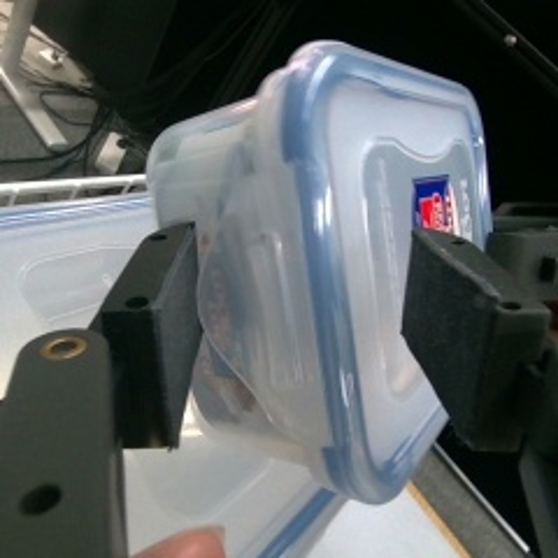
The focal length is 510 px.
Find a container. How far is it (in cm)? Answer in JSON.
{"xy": [305, 173], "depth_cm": 9.9}
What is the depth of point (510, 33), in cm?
108.0
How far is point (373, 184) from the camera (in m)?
0.121
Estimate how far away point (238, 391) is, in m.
0.137
